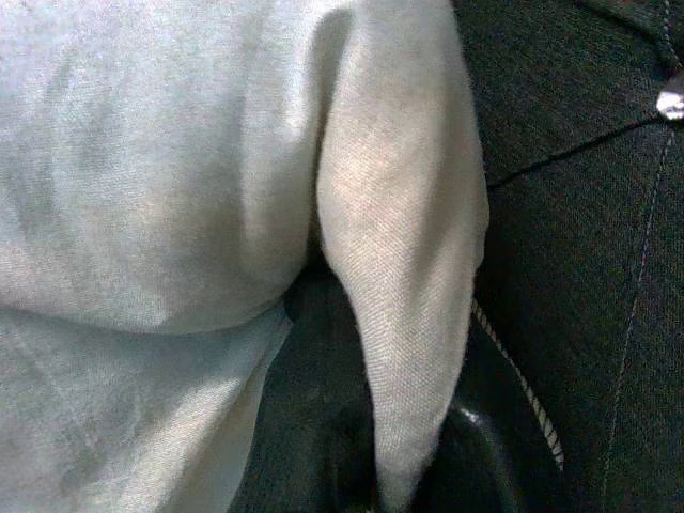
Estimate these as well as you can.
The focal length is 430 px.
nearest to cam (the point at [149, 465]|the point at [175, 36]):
the point at [175, 36]
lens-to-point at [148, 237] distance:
6.2 cm
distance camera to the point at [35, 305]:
6.7 cm
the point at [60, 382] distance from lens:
7.8 cm
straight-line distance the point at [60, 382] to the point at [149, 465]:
2.4 cm
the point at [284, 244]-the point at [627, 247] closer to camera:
the point at [284, 244]
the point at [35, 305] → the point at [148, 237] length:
2.3 cm
